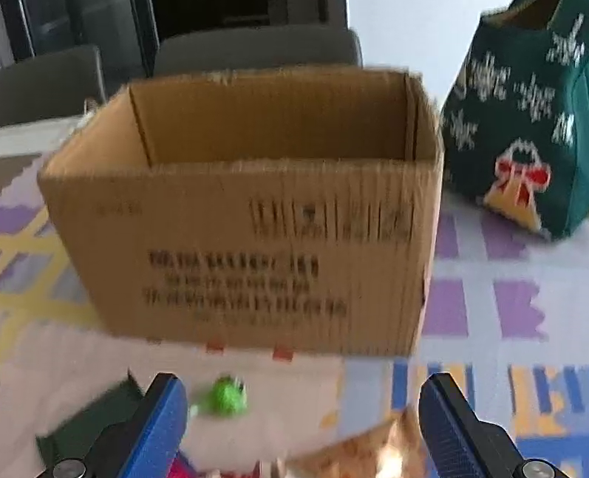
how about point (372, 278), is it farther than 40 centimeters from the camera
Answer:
Nope.
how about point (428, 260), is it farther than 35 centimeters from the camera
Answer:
Nope.
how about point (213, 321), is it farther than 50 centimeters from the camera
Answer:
Nope.
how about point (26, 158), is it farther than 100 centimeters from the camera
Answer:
Nope.
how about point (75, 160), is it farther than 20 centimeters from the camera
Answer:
Yep.
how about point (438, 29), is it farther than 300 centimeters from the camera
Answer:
Nope.
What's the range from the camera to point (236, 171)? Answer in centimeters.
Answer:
21.5 centimeters.
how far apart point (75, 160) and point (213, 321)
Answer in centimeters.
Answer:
14.4 centimeters.
